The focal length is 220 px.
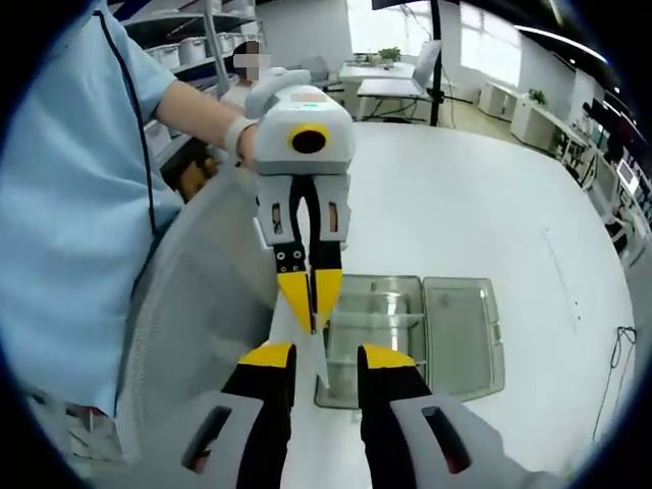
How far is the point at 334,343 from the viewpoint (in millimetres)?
256

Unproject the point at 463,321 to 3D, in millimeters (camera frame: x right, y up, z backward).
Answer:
(173, -91, -225)

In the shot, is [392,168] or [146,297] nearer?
[146,297]

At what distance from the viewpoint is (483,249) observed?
1.009ft

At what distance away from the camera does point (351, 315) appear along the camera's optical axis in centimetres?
27.5

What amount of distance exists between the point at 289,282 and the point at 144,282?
0.182 m

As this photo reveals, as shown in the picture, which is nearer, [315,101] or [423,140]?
[315,101]

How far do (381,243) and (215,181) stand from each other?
10.60 inches

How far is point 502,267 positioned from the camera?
0.281 metres

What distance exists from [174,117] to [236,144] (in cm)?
14.2

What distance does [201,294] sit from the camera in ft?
0.827

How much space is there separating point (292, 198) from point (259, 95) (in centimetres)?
8.7

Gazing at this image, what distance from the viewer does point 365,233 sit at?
0.356 m

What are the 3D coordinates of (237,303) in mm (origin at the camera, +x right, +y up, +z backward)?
(-134, -80, -300)

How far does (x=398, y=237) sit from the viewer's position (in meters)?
0.344

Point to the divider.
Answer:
[319,351]

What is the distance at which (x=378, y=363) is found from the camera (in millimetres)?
87

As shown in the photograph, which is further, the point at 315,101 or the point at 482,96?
the point at 482,96
